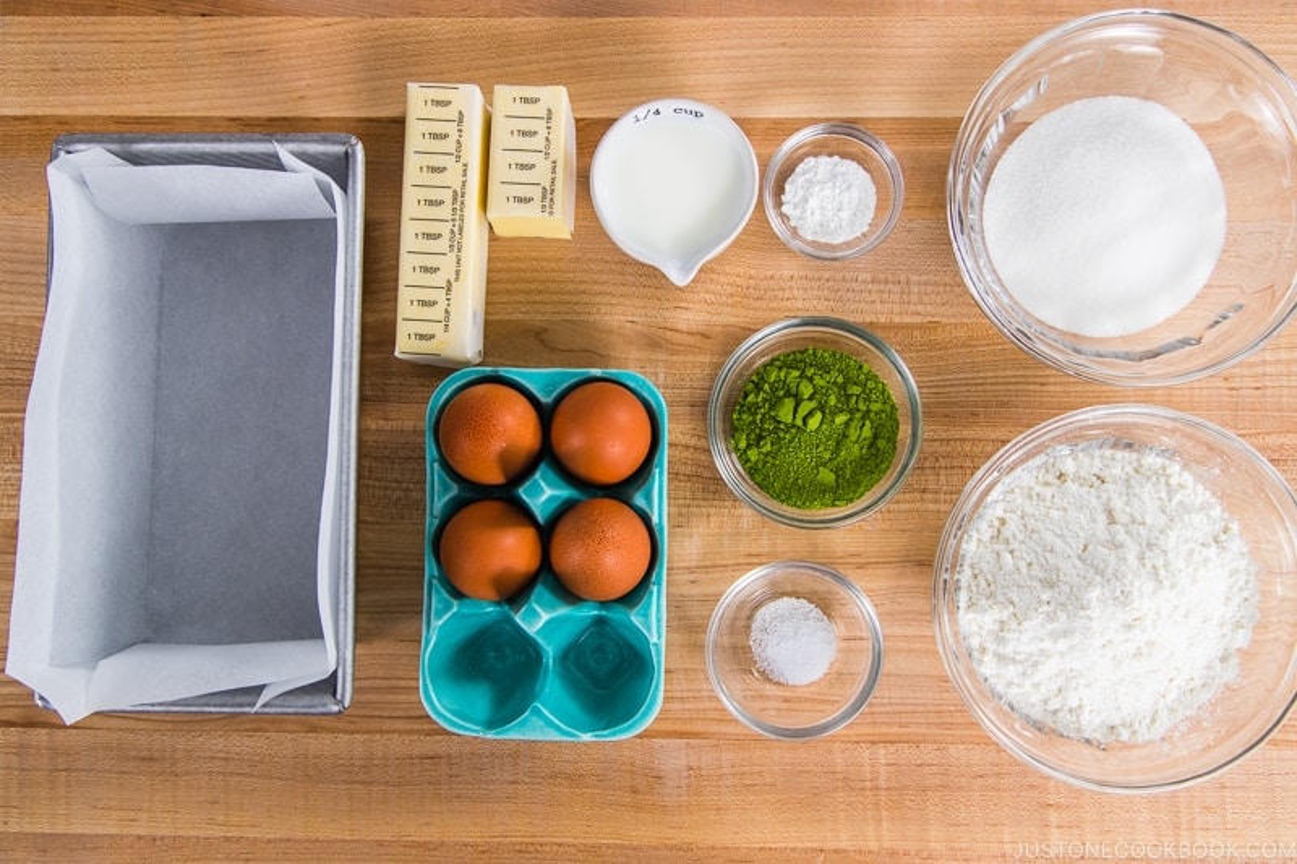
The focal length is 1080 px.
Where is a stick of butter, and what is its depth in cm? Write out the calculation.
Position in the image: (441, 224)
Opposite edges: (438, 363), (448, 85)
Apparent size = √((448 - 438)² + (363 - 85)²) = 278 px
Actual size ≈ 11.5 cm
Depth = focal length × actual size / apparent size = 1080 × 11.5 / 278 = 44.7 cm
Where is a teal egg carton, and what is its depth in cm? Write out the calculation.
Position in the image: (543, 623)
Opposite edges: (540, 739), (550, 370)
Apparent size = √((550 - 540)² + (739 - 370)²) = 369 px
Actual size ≈ 14.7 cm
Depth = focal length × actual size / apparent size = 1080 × 14.7 / 369 = 43.0 cm
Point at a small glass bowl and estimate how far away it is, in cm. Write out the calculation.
Position in the image: (817, 339)
Opposite edges: (707, 407), (921, 420)
Apparent size = √((921 - 707)² + (420 - 407)²) = 214 px
Actual size ≈ 9.4 cm
Depth = focal length × actual size / apparent size = 1080 × 9.4 / 214 = 47.4 cm
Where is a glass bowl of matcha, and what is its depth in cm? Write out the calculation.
Position in the image: (814, 422)
Opposite edges: (707, 407), (921, 436)
Apparent size = √((921 - 707)² + (436 - 407)²) = 216 px
Actual size ≈ 9.3 cm
Depth = focal length × actual size / apparent size = 1080 × 9.3 / 216 = 46.5 cm
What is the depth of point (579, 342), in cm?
47.8
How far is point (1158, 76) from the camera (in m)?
0.476
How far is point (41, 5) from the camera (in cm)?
49.2
